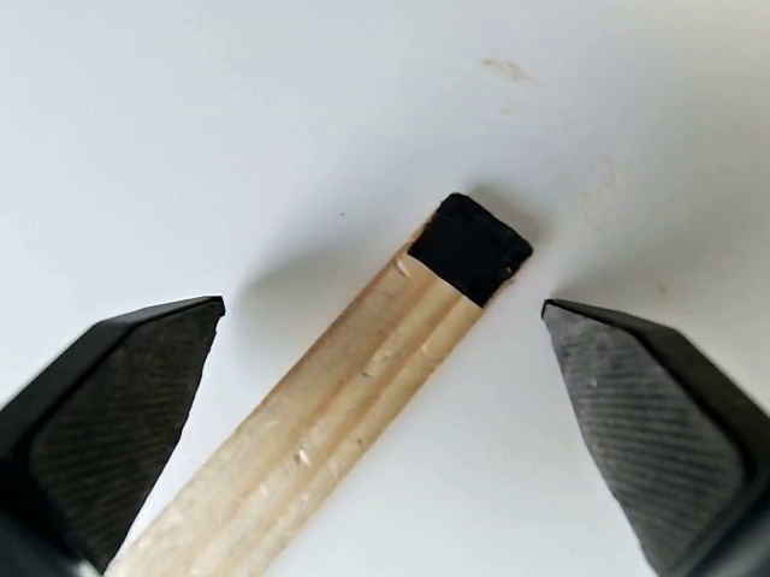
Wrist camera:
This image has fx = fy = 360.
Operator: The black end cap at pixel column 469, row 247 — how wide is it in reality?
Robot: 2.5 cm wide.
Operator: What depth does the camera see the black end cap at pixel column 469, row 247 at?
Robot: Maybe 9.6 cm.
